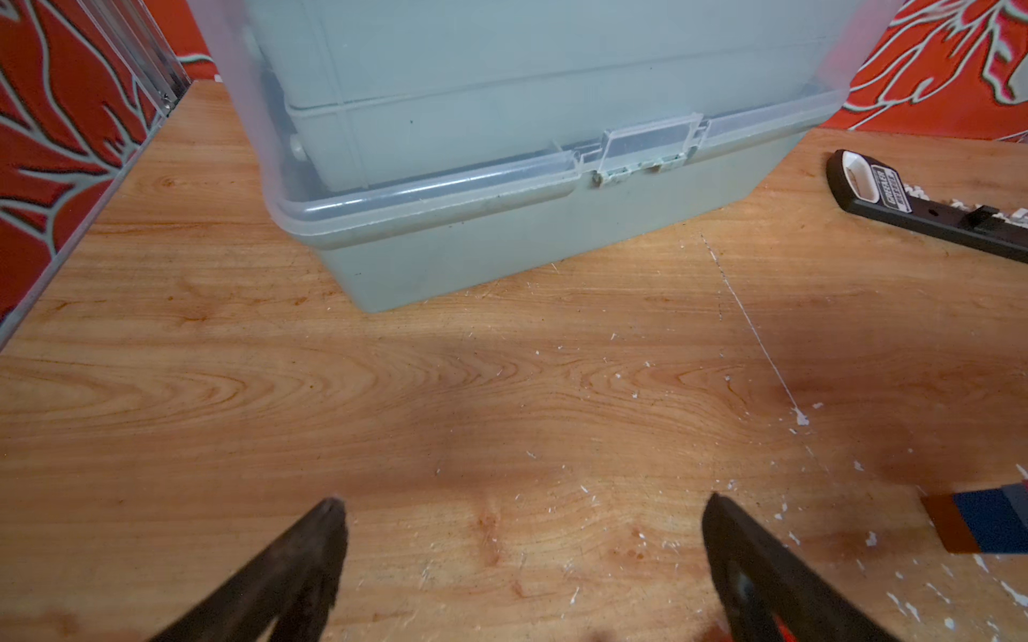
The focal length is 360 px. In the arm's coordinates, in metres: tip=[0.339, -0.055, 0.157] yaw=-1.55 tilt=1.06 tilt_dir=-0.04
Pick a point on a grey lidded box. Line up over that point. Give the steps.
Grey lidded box: at (500, 138)
Spot straight below the gripper: (495, 543)
Gap right in the image: about -0.009 m
Gap up in the image: about 0.172 m
Image right, in the arm's axes = (cos(yaw), sin(yaw)) = (cos(-1.55), sin(-1.55)) = (0.021, -1.000)
Image up, in the arm's axes = (-sin(yaw), cos(yaw)) = (1.000, 0.021)
Move = gap right * image right + gap up * image up = -0.009 * (0.021, -1.000) + 0.172 * (1.000, 0.021) = (0.172, 0.013) m
Goal = tip + move = (0.339, -0.055) + (0.172, 0.013) = (0.511, -0.042) m
Length of the move = sqrt(0.172^2 + 0.013^2) = 0.172 m
Already lined up (within 0.02 m)? 0.172 >= 0.02, so no
